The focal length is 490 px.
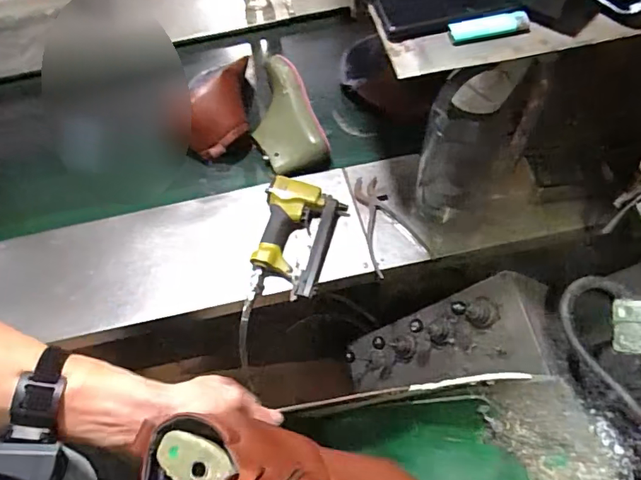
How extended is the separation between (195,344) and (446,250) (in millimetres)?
457

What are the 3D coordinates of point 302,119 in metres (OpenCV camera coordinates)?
(-0.036, -0.237, 0.963)

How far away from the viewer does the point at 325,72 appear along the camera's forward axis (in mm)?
1129

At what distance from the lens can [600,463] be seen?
0.56m

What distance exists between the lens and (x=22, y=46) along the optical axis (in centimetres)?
120.4

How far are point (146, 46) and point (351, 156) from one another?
1.973 feet

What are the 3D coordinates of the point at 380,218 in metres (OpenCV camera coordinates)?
(0.107, -0.038, 0.887)

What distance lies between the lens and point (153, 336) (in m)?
0.80

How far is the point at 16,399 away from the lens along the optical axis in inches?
15.22

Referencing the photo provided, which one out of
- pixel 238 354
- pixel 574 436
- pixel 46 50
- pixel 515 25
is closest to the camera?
pixel 515 25

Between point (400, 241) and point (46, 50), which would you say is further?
point (46, 50)

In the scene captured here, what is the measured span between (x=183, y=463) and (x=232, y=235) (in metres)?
0.53

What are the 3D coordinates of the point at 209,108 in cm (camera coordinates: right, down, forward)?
(-25.1, -29.9, 110.0)

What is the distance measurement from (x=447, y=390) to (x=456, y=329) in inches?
6.78

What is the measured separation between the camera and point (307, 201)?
856mm

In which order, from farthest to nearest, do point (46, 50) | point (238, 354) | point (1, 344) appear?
point (46, 50), point (238, 354), point (1, 344)

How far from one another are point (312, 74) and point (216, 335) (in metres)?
0.65

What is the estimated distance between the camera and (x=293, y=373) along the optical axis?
34.80 inches

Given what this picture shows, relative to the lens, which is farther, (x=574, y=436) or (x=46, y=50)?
(x=46, y=50)

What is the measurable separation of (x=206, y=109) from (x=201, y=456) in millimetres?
885

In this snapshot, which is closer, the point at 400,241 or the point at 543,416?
the point at 543,416

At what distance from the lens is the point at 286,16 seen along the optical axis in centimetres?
118.3

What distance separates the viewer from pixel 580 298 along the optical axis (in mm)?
736
